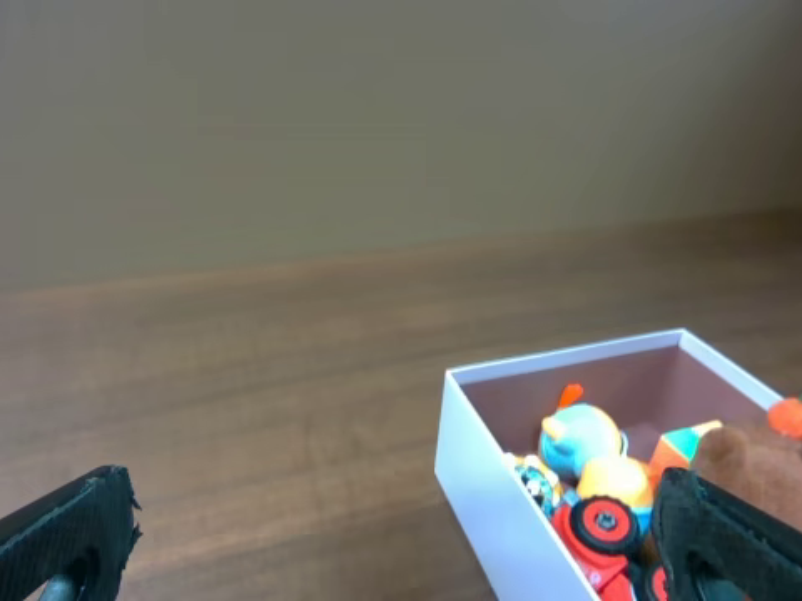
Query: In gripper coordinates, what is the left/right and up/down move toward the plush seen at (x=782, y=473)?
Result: right 18.6 centimeters; down 11.5 centimeters
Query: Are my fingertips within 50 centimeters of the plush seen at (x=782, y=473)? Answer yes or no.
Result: yes
